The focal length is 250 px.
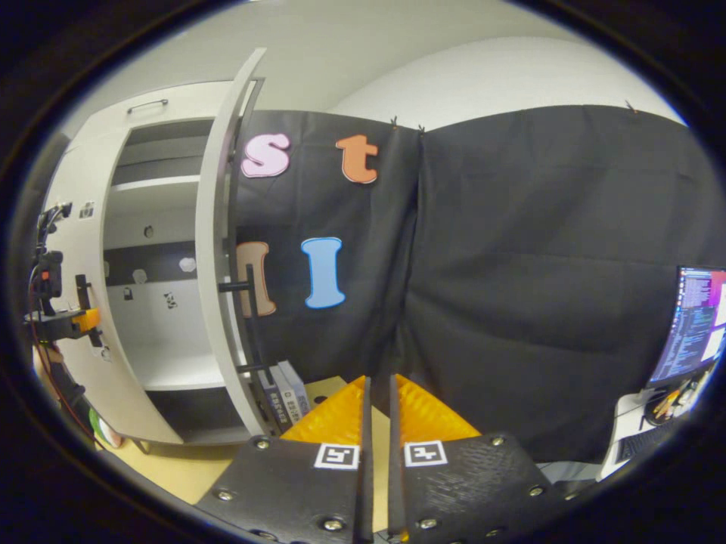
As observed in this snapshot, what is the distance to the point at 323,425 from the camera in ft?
0.281

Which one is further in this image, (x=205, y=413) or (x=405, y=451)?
(x=205, y=413)

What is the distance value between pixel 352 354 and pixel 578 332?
3.349ft

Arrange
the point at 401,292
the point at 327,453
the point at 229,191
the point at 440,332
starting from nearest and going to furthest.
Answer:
the point at 327,453, the point at 229,191, the point at 440,332, the point at 401,292

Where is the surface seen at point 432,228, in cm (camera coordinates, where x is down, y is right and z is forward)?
(-23.1, 32.3, 107.6)

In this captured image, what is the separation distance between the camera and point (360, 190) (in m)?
1.092

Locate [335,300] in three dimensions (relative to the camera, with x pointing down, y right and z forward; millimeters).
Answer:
(146, -127, 1094)

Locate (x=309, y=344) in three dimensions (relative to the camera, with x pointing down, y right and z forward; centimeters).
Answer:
(38.8, -25.5, 107.7)

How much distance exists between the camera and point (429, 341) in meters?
1.109

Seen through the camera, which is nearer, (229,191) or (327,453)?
(327,453)

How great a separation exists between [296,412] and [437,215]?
105.8cm

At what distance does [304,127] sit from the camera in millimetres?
940

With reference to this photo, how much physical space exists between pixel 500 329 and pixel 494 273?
23.2 centimetres

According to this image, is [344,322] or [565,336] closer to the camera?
[565,336]

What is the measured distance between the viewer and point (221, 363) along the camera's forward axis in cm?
19.1

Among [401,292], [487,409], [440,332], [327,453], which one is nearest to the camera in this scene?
[327,453]

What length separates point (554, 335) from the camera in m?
0.566

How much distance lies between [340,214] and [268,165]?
42.2 cm

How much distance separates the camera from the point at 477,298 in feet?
2.778

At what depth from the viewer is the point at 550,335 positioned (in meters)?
0.580

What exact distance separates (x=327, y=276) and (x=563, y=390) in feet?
3.531

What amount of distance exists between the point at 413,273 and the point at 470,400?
0.750 m

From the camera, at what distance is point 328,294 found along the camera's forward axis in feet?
3.542
